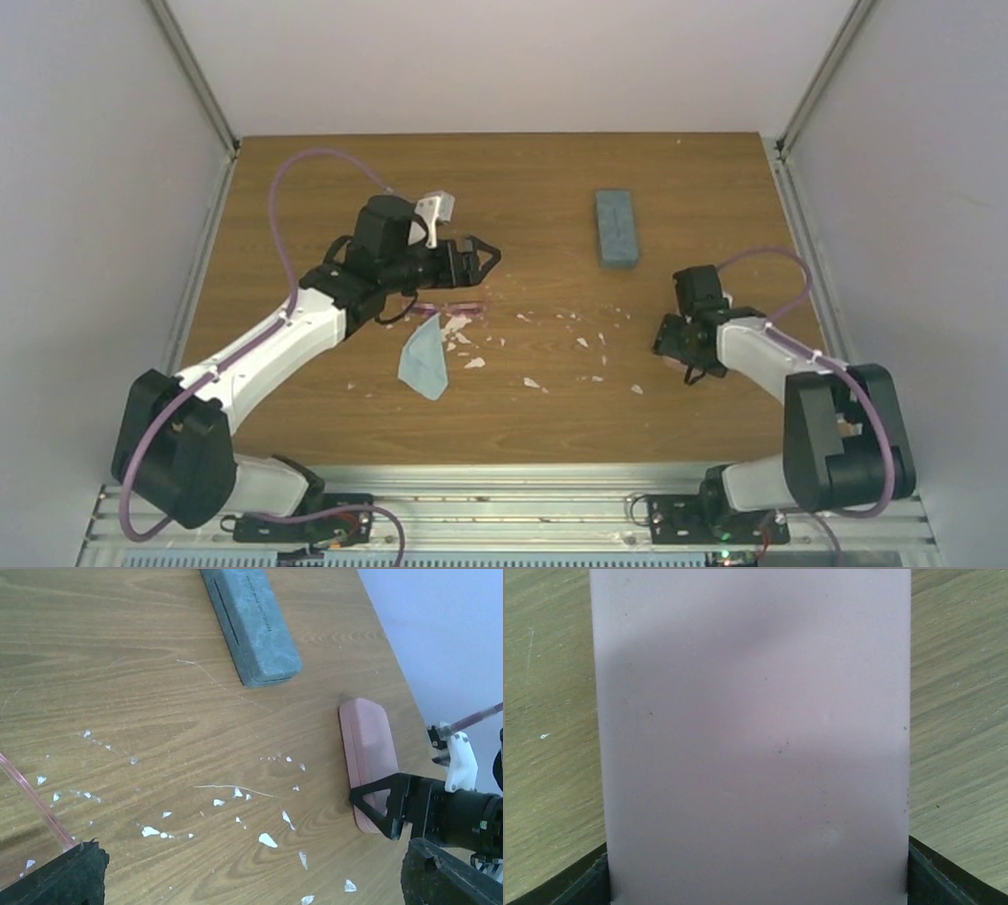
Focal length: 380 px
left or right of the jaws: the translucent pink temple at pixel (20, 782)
I'd say left.
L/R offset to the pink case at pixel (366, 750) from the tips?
For the pink case at pixel (366, 750): 13.4 cm right.
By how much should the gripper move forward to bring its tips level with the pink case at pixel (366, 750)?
Roughly 31.7 cm ahead of the tips.
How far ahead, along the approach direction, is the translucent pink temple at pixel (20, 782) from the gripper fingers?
Approximately 12.8 cm.
